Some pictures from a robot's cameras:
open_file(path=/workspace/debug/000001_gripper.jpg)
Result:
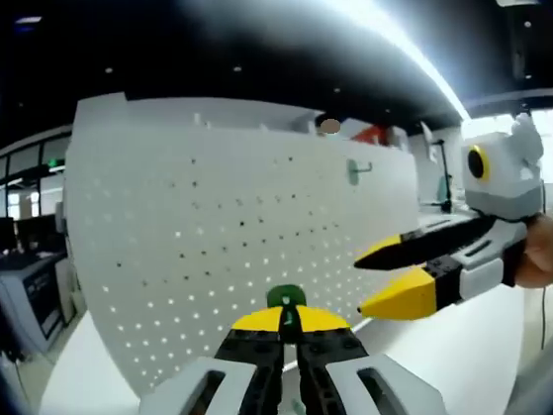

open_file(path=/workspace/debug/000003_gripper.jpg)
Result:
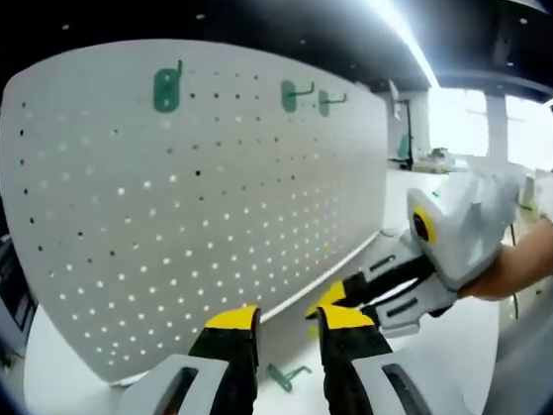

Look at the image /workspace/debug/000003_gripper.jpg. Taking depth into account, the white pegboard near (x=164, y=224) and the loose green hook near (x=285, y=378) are 22cm apart.
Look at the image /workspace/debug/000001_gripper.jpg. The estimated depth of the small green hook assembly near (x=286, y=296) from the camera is 11cm.
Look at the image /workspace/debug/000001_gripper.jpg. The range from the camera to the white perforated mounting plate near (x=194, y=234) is 22cm.
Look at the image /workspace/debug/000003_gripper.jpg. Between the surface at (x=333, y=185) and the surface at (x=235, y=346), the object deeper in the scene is the surface at (x=333, y=185).
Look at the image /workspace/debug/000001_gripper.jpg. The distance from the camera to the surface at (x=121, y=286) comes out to 18cm.
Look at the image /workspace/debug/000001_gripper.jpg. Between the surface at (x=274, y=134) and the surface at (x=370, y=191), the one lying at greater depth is the surface at (x=370, y=191).
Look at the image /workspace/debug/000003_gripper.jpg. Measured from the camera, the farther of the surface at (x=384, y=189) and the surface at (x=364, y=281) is the surface at (x=384, y=189).
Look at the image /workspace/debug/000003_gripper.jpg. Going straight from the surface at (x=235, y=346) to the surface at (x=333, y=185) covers 32cm.
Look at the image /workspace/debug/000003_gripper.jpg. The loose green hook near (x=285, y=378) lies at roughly 19cm from the camera.
